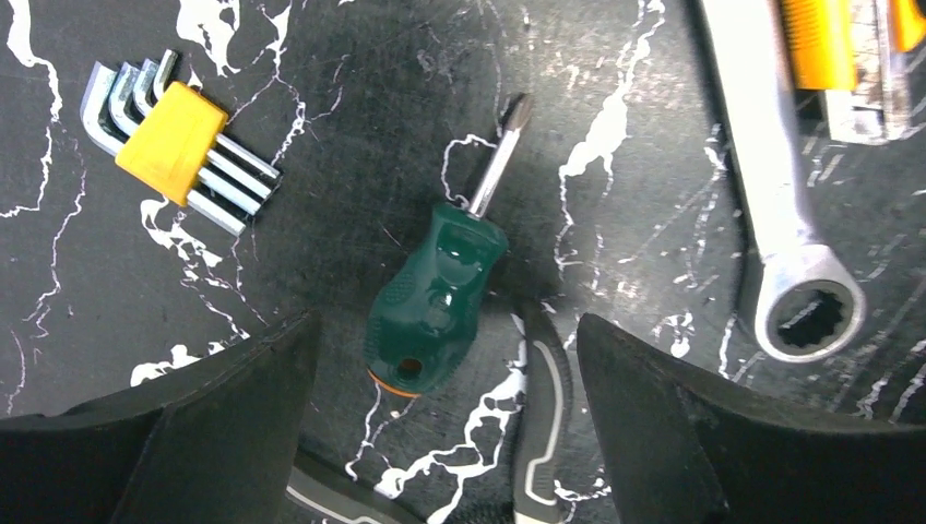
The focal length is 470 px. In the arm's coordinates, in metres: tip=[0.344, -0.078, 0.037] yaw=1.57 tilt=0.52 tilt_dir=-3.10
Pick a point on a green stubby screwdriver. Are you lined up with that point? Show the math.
Green stubby screwdriver: pixel (437, 300)
Going straight down, the gripper lands at: (447, 322)
Error right in the picture ≈ -0.002 m
Error up in the picture ≈ 0.011 m
Picture right, in the arm's axes = (cos(yaw), sin(yaw)) = (cos(1.57), sin(1.57)) = (0.001, 1.000)
Picture up, in the arm's axes = (-sin(yaw), cos(yaw)) = (-1.000, 0.001)
Move = error right × picture right + error up × picture up = -0.002 × (0.001, 1.000) + 0.011 × (-1.000, 0.001) = (-0.011, -0.002) m
New position = tip + move = (0.344, -0.078) + (-0.011, -0.002) = (0.333, -0.080) m
Distance to move = √((-0.011)² + (-0.002)²) = 0.011 m
Lined up (within 0.02 m)? 0.011 < 0.02, so yes
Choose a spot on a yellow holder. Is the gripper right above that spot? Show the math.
Yellow holder: pixel (169, 143)
Going straight down, the gripper lands at: (447, 322)
Error right in the picture ≈ -0.086 m
Error up in the picture ≈ 0.054 m
Picture right, in the arm's axes = (cos(yaw), sin(yaw)) = (cos(1.57), sin(1.57)) = (0.001, 1.000)
Picture up, in the arm's axes = (-sin(yaw), cos(yaw)) = (-1.000, 0.001)
Move = error right × picture right + error up × picture up = -0.086 × (0.001, 1.000) + 0.054 × (-1.000, 0.001) = (-0.054, -0.086) m
New position = tip + move = (0.344, -0.078) + (-0.054, -0.086) = (0.290, -0.164) m
Distance to move = √((-0.054)² + (-0.086)²) = 0.102 m
Lined up (within 0.02 m)? 0.102 ≥ 0.02, so no
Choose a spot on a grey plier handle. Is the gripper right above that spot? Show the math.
Grey plier handle: pixel (542, 415)
Going straight down, the gripper lands at: (447, 322)
Error right in the picture ≈ 0.035 m
Error up in the picture ≈ -0.044 m
Picture right, in the arm's axes = (cos(yaw), sin(yaw)) = (cos(1.57), sin(1.57)) = (0.001, 1.000)
Picture up, in the arm's axes = (-sin(yaw), cos(yaw)) = (-1.000, 0.001)
Move = error right × picture right + error up × picture up = 0.035 × (0.001, 1.000) + (-0.044) × (-1.000, 0.001) = (0.044, 0.035) m
New position = tip + move = (0.344, -0.078) + (0.044, 0.035) = (0.388, -0.043) m
Distance to move = √(0.044² + 0.035²) = 0.056 m
Lined up (within 0.02 m)? 0.056 ≥ 0.02, so no
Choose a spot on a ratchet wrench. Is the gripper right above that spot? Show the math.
Ratchet wrench: pixel (781, 218)
Going straight down, the gripper lands at: (447, 322)
Error right in the picture ≈ 0.104 m
Error up in the picture ≈ 0.032 m
Picture right, in the arm's axes = (cos(yaw), sin(yaw)) = (cos(1.57), sin(1.57)) = (0.001, 1.000)
Picture up, in the arm's axes = (-sin(yaw), cos(yaw)) = (-1.000, 0.001)
Move = error right × picture right + error up × picture up = 0.104 × (0.001, 1.000) + 0.032 × (-1.000, 0.001) = (-0.032, 0.104) m
New position = tip + move = (0.344, -0.078) + (-0.032, 0.104) = (0.312, 0.026) m
Distance to move = √((-0.032)² + 0.104²) = 0.109 m
Lined up (within 0.02 m)? 0.109 ≥ 0.02, so no
